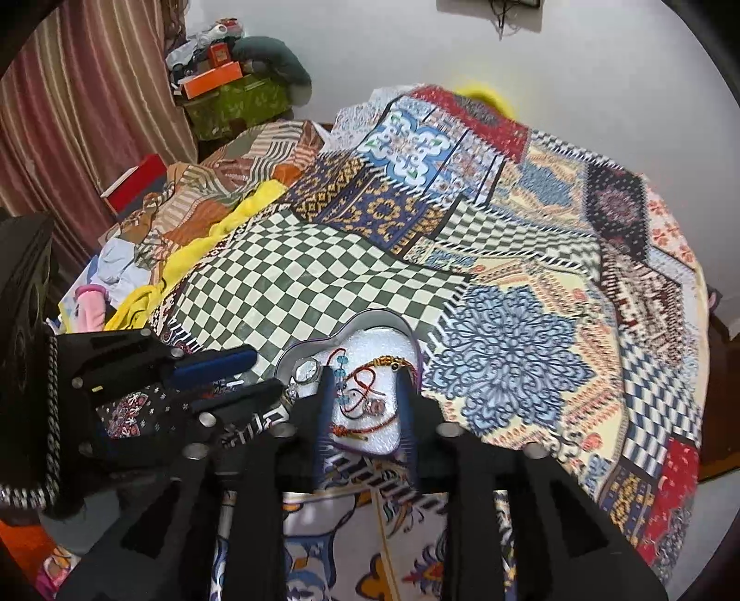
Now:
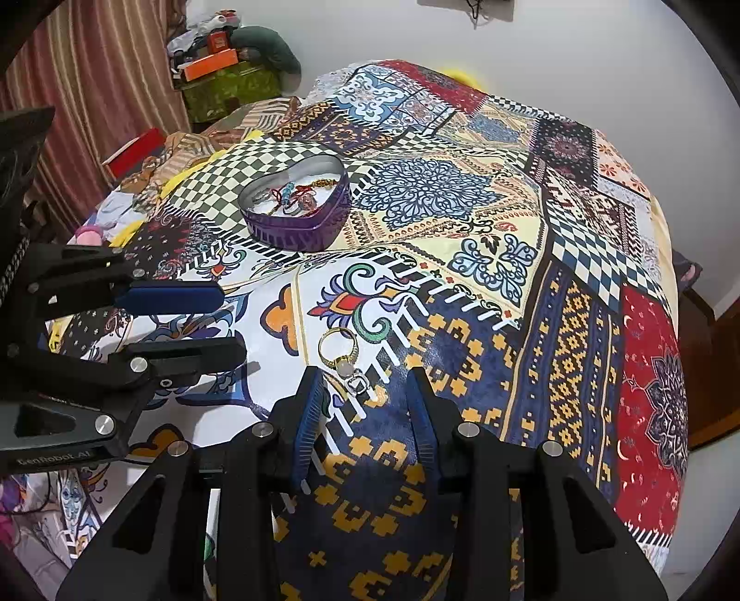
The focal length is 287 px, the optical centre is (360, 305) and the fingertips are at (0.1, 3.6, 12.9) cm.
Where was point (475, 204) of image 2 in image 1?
[562, 384]
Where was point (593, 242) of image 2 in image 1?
[655, 398]
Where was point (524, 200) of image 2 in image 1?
[610, 377]
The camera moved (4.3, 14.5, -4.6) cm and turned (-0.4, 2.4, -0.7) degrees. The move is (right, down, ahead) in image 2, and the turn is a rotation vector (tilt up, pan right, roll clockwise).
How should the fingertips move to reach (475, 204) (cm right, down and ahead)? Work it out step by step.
In image 1: (562, 384)
Lens distortion: too large to triangulate
Estimated depth ≈ 21.8 cm
Right of the camera ≈ 9.7 cm
Down from the camera ≈ -8.6 cm
Offset = (right, down, depth) - fingertips = (9.7, -8.6, 21.8) - (0.1, 3.6, 12.9) = (9.6, -12.2, 8.9) cm
Between the fingers? no
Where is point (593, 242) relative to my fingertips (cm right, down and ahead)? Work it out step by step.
In image 1: (655, 398)
Lens distortion: too large to triangulate
Estimated depth ≈ 19.5 cm
Right of the camera ≈ 21.6 cm
Down from the camera ≈ -5.9 cm
Offset = (right, down, depth) - fingertips = (21.6, -5.9, 19.5) - (0.1, 3.6, 12.9) = (21.5, -9.5, 6.6) cm
Between the fingers? no
